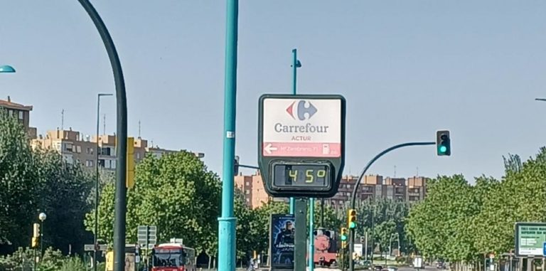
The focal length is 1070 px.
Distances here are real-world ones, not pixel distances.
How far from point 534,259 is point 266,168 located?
2268 inches

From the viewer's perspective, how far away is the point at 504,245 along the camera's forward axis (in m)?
77.8

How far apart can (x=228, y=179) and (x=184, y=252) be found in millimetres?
59688

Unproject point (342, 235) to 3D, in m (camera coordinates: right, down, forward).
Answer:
(2.94, 4.25, 45.34)

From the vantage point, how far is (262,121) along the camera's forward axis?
10.7 m

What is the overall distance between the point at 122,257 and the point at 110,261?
119 feet

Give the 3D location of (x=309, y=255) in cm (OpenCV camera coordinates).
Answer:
(137, 450, 4009)

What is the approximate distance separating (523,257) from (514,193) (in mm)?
17827

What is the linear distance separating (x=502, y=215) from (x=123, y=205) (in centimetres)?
6689

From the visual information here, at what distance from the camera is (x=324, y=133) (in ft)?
35.1

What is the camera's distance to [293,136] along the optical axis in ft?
35.3

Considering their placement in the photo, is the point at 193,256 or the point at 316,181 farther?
the point at 193,256

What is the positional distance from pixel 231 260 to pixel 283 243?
19690 millimetres

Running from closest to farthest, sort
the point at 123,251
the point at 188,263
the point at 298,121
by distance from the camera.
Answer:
the point at 298,121
the point at 123,251
the point at 188,263

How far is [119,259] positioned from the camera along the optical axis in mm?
13391

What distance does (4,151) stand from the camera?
77.1m

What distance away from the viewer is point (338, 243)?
72.4 metres

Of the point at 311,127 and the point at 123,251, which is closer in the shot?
the point at 311,127

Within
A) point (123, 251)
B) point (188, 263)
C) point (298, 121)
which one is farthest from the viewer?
point (188, 263)

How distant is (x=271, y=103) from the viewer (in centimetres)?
1072

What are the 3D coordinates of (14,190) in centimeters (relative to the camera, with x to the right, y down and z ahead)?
(-1844, 391, 7638)

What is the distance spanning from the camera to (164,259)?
69062mm

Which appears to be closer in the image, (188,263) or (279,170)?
(279,170)
